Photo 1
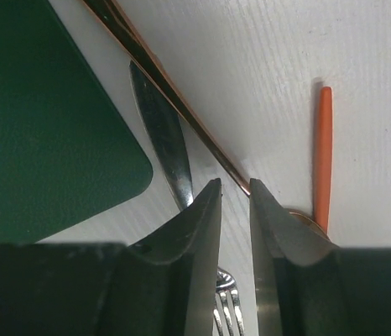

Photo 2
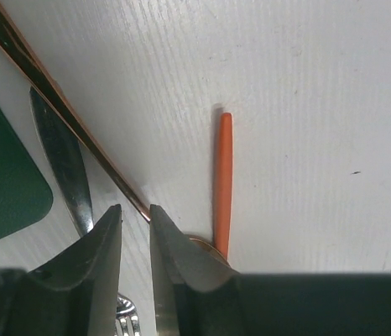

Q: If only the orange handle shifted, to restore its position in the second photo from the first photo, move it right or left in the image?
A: left
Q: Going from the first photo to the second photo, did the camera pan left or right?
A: right
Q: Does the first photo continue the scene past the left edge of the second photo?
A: yes
